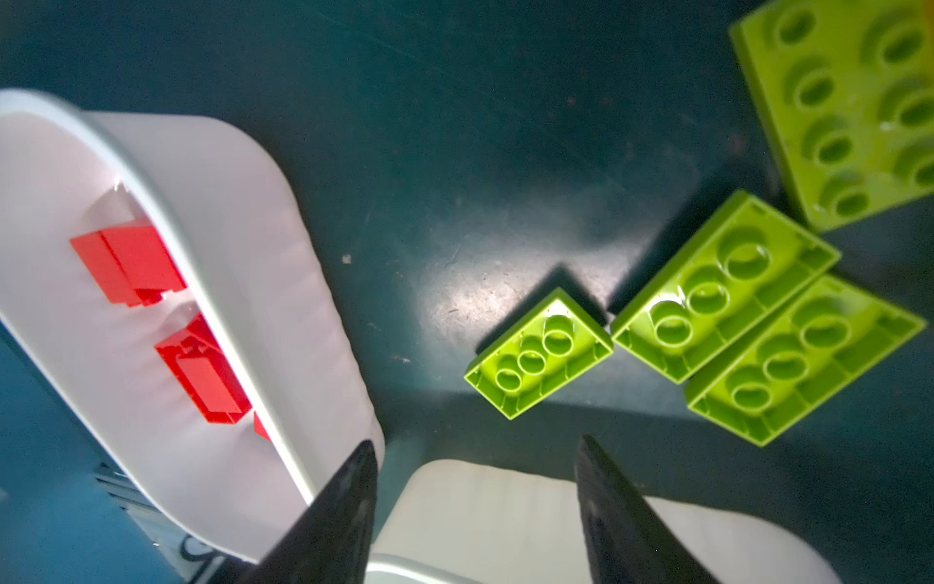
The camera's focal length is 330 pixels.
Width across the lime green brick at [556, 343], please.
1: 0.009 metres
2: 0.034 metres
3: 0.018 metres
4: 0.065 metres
2
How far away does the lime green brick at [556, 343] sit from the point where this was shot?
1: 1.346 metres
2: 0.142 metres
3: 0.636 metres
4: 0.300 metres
2
